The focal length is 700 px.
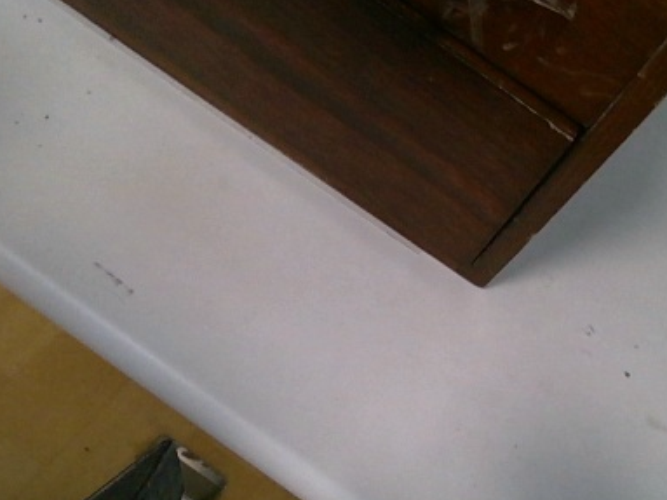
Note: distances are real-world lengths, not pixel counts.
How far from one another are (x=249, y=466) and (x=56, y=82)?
0.199 meters

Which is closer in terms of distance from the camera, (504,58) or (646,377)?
(504,58)

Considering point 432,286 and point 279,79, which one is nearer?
point 279,79

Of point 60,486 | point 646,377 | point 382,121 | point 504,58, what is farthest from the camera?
point 60,486

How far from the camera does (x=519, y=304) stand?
34.1 cm

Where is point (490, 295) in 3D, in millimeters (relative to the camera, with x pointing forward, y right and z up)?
(338, 78, -22)

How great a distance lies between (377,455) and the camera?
0.285 meters

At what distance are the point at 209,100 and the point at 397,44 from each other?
12.4 centimetres

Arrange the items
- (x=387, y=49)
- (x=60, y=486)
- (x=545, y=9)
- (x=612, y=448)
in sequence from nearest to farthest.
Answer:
(x=545, y=9) < (x=387, y=49) < (x=612, y=448) < (x=60, y=486)

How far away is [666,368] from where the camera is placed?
13.52 inches

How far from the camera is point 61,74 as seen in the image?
1.131 feet

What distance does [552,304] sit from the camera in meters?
0.346

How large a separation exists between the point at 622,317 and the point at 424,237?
119 mm

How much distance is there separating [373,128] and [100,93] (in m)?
0.137

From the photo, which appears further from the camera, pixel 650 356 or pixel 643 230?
pixel 643 230

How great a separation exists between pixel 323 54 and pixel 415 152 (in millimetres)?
54

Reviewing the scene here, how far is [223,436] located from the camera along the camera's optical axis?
28.0 centimetres

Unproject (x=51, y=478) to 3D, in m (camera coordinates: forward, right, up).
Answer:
(0.927, -0.371, -0.302)

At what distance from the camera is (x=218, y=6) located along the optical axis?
299 mm

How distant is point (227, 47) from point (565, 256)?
199mm

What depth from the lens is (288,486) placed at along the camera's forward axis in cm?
27.8

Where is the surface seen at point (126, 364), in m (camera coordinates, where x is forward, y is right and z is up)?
(0.286, -0.083, -0.047)

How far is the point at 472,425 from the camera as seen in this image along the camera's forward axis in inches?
11.89
